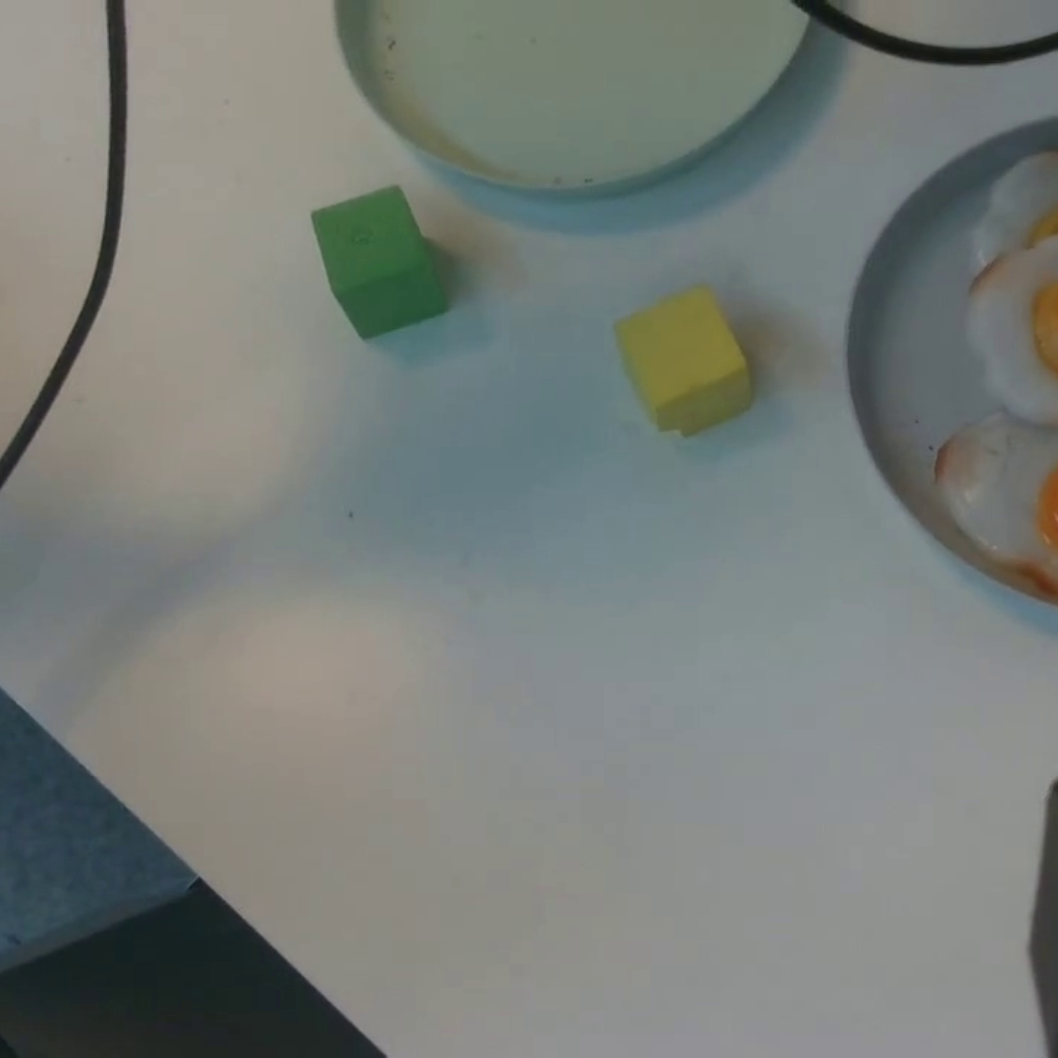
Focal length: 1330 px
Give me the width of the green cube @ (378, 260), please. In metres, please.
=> 0.039 metres
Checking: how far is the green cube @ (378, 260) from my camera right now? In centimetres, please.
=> 48.4 centimetres
